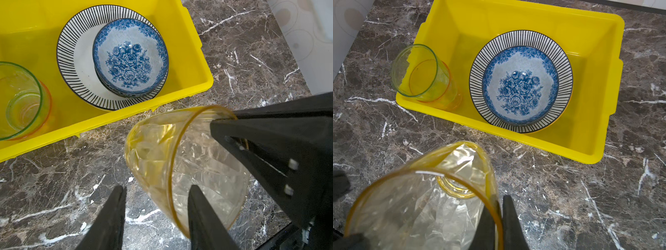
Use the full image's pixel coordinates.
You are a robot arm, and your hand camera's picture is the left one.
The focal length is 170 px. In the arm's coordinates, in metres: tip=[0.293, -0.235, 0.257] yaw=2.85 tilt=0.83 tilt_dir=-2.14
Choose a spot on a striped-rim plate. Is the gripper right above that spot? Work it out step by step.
Striped-rim plate: pixel (79, 55)
Going straight down, the gripper lands at: (149, 194)
Error right in the picture ≈ -0.087 m
Error up in the picture ≈ 0.196 m
Picture right, in the arm's axes = (cos(yaw), sin(yaw)) = (cos(2.85), sin(2.85)) = (-0.958, 0.287)
Picture up, in the arm's axes = (-sin(yaw), cos(yaw)) = (-0.287, -0.958)
Move = error right × picture right + error up × picture up = -0.087 × (-0.958, 0.287) + 0.196 × (-0.287, -0.958) = (0.027, -0.213) m
Goal = tip + move = (0.293, -0.235) + (0.027, -0.213) = (0.320, -0.448) m
Distance to move = √(0.027² + (-0.213)²) = 0.215 m
Lined up (within 0.02 m)? 0.215 ≥ 0.02, so no
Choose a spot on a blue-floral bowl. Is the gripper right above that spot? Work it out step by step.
Blue-floral bowl: pixel (129, 55)
Going straight down, the gripper lands at: (149, 194)
Error right in the picture ≈ 0.003 m
Error up in the picture ≈ 0.189 m
Picture right, in the arm's axes = (cos(yaw), sin(yaw)) = (cos(2.85), sin(2.85)) = (-0.958, 0.287)
Picture up, in the arm's axes = (-sin(yaw), cos(yaw)) = (-0.287, -0.958)
Move = error right × picture right + error up × picture up = 0.003 × (-0.958, 0.287) + 0.189 × (-0.287, -0.958) = (-0.057, -0.180) m
Goal = tip + move = (0.293, -0.235) + (-0.057, -0.180) = (0.236, -0.415) m
Distance to move = √((-0.057)² + (-0.180)²) = 0.189 m
Lined up (within 0.02 m)? 0.189 ≥ 0.02, so no
